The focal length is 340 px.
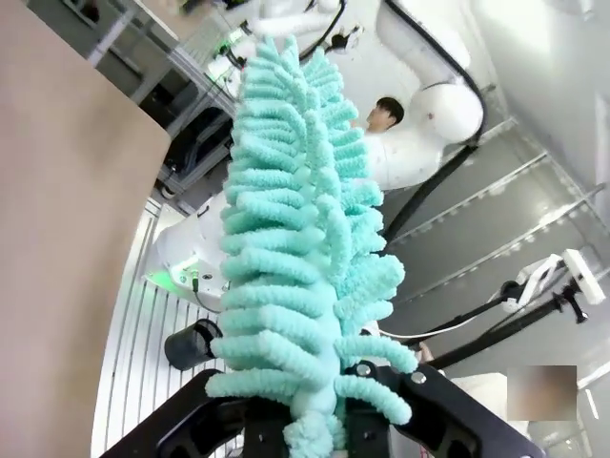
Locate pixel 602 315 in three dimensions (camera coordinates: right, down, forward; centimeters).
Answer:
(179.8, 42.4, 155.3)

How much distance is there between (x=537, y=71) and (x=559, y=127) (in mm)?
387

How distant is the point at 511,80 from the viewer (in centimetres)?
192.6

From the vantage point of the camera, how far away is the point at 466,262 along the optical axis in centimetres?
203.9

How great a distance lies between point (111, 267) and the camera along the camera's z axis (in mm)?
489

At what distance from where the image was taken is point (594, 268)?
5.259 ft

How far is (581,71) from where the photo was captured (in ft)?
4.036

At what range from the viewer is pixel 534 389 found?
91.5 cm

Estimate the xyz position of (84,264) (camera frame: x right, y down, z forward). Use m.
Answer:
(-0.346, 0.028, 0.445)

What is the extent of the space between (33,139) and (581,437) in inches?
99.31

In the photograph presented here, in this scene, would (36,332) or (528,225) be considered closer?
(36,332)

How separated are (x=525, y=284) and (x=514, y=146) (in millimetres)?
1680

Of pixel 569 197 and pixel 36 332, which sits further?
pixel 569 197

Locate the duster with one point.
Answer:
(305, 248)

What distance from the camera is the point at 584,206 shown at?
1744mm

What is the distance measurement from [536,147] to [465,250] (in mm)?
952

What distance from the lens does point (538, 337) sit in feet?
5.749

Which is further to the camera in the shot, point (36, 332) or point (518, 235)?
point (518, 235)
